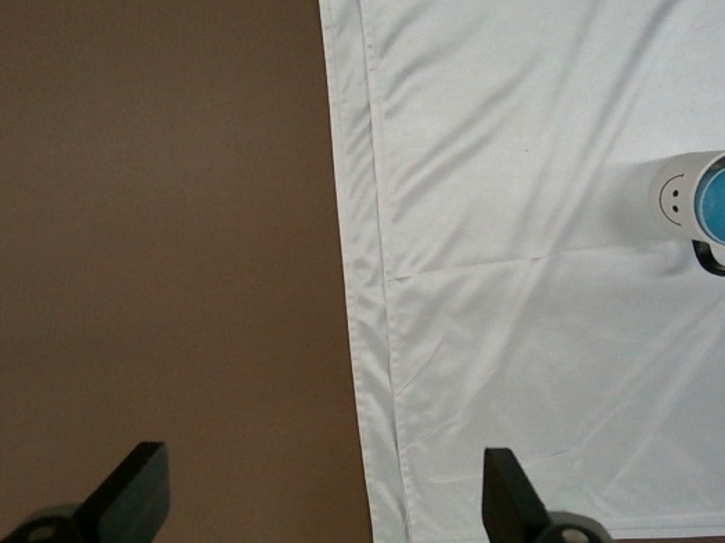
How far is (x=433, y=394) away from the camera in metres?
0.611

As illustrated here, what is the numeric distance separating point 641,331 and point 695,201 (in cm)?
17.1

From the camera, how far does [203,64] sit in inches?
21.62

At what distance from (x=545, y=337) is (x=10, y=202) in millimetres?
605

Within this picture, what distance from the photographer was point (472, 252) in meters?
0.581

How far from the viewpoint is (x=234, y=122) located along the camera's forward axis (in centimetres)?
56.0

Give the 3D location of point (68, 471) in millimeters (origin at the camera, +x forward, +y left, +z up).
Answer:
(637, 351, -240)

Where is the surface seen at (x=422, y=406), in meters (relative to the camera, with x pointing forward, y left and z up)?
(0.614, -0.068, -0.154)

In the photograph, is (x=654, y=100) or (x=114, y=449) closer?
(x=654, y=100)

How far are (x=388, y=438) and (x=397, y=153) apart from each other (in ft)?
1.061

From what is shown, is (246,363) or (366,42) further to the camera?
(246,363)

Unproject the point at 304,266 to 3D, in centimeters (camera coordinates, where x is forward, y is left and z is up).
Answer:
(58.8, 6.4, 0.5)

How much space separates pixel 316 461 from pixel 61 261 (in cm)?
36.7

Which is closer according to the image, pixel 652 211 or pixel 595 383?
pixel 652 211

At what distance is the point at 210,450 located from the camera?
630 millimetres

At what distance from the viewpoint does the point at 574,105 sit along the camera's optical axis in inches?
21.68

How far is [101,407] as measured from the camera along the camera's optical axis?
2.037ft

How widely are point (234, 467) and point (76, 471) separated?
7.50 inches

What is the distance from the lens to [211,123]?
561 millimetres

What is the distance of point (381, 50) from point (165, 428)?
48.6cm

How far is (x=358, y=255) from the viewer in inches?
22.97
